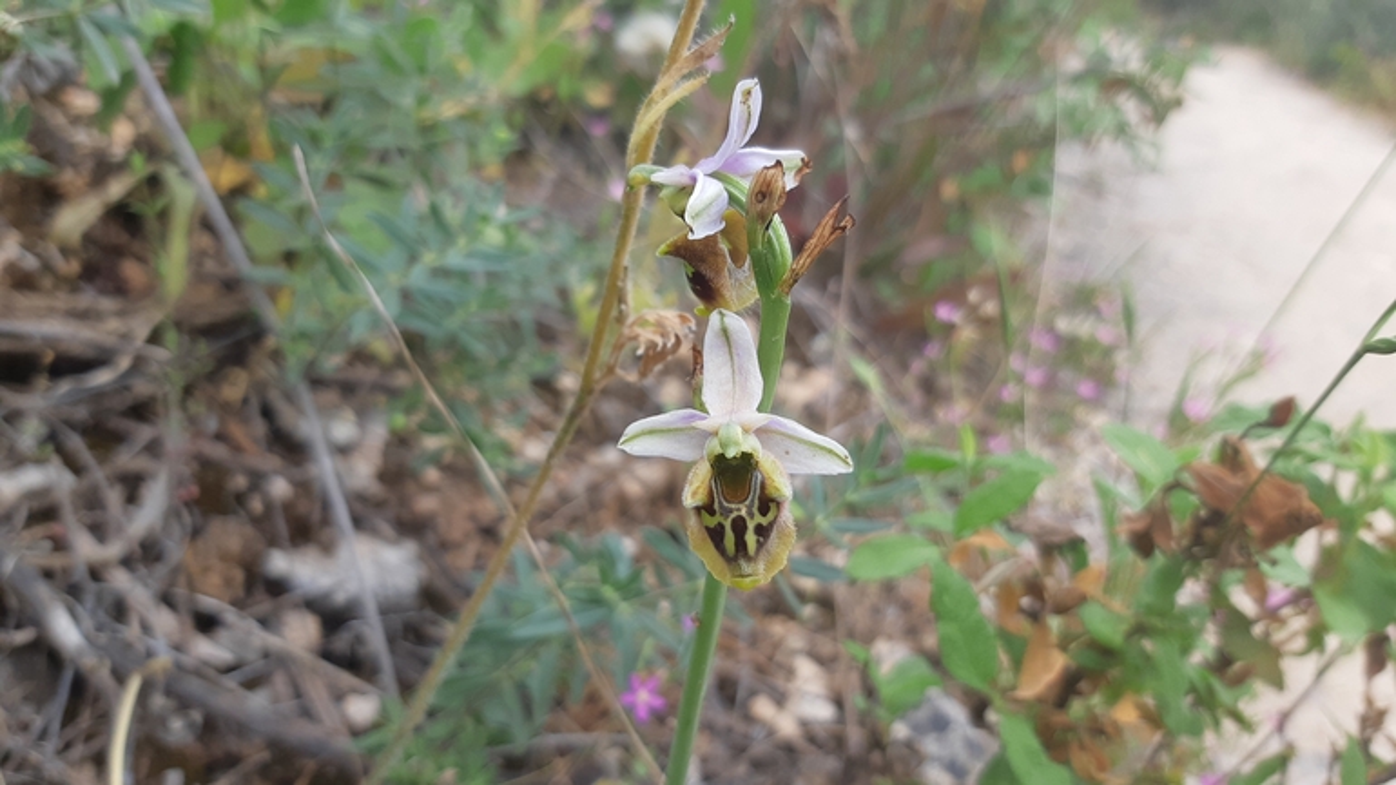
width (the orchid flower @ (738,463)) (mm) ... 26
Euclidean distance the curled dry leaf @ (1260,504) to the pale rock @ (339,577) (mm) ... 168
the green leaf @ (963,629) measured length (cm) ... 2.1
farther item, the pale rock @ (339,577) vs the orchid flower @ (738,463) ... pale rock
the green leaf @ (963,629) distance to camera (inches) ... 6.7
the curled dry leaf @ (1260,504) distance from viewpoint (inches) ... 6.4
